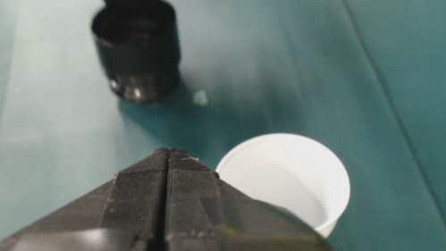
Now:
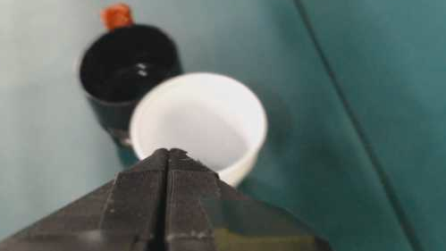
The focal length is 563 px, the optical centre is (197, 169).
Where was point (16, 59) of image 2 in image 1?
[98, 106]
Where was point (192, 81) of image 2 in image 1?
[276, 142]
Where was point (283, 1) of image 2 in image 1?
[366, 74]
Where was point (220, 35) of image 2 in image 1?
[300, 101]
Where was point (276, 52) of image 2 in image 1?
[356, 123]
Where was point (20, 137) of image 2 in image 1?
[94, 180]
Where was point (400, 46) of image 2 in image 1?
out of view
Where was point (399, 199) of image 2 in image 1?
out of view
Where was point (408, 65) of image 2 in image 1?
out of view
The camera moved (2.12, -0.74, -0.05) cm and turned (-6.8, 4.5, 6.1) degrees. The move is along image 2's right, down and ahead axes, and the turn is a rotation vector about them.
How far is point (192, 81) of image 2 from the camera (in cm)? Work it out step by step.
Same point in image 1: (276, 142)
Lens distortion: small
With the camera's turn undone = (276, 142) rotated by (6.8, -4.5, -6.1) degrees = (225, 69)
Disparity in x = 225 - 192 = 33 px
Pixels from centre = 225 - 197 = 28 px
Depth = (focal length · move right - pixels from centre · move ahead) / disparity = (563 · 2.12 - 28 · (-0.05)) / 33 = (1193.56 - (-1.4)) / 33 = 1194.96 / 33 = 36.2 cm
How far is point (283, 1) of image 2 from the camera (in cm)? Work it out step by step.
Same point in image 1: (366, 74)
Lens distortion: small
With the camera's turn undone = (366, 74) rotated by (6.8, -4.5, -6.1) degrees = (308, -9)
Disparity in x = 308 - 283 = 25 px
Pixels from centre = 308 - 197 = 111 px
Depth = (focal length · move right - pixels from centre · move ahead) / disparity = (563 · 2.12 - 111 · (-0.05)) / 25 = (1193.56 - (-5.55)) / 25 = 1199.11 / 25 = 48.0 cm
